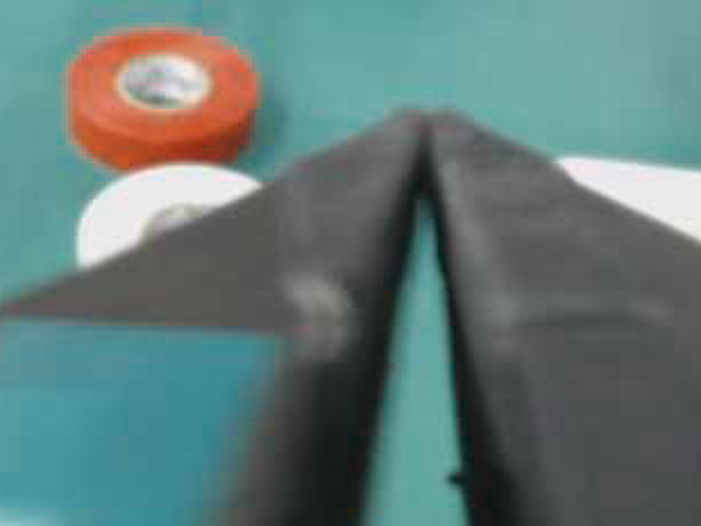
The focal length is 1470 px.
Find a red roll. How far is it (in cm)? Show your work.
Location: (155, 94)
Opposite edges: (69, 98), (257, 98)
Apparent span = 257 − 69 = 188 px
Physical span ≈ 7.1 cm
Distance from the camera = focal length × physical span / apparent span = 1470 × 7.1 / 188 = 55.5 cm
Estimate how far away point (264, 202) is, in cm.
11.5
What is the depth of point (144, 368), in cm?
8.3
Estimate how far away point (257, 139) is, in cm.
58.3
